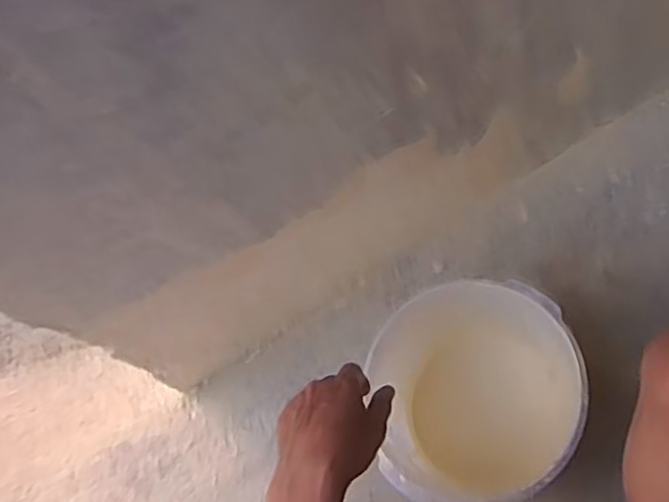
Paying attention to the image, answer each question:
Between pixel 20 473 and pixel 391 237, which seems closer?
pixel 391 237

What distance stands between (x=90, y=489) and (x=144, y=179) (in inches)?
21.88

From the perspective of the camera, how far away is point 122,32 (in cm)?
40.4

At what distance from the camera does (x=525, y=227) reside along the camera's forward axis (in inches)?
33.27

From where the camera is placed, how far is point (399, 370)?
74.7cm

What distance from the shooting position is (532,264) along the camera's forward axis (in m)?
0.831

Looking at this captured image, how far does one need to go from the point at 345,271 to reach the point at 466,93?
31.9cm

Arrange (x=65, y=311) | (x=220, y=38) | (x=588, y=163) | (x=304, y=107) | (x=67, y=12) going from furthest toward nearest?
(x=588, y=163) → (x=65, y=311) → (x=304, y=107) → (x=220, y=38) → (x=67, y=12)

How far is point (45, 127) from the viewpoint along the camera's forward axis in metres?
0.429

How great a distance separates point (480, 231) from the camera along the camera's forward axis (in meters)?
0.861

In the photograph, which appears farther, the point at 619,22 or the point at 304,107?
the point at 619,22

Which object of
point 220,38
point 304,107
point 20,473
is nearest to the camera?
point 220,38

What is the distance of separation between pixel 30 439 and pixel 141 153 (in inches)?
25.50

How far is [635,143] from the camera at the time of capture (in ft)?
2.768

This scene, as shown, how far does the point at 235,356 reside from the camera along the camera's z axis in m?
0.882

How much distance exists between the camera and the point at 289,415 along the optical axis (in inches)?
18.80

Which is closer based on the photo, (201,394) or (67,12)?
(67,12)

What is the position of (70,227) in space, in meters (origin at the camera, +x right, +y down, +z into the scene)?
(-0.198, -0.019, 0.531)

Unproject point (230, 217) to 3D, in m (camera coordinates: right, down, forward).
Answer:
(-0.092, -0.031, 0.618)

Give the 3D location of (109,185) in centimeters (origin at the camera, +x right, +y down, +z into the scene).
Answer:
(-16.3, -4.9, 50.8)

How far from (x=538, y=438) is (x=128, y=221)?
50.2cm

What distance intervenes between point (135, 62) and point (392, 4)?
0.640 ft

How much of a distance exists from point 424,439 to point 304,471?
367 millimetres
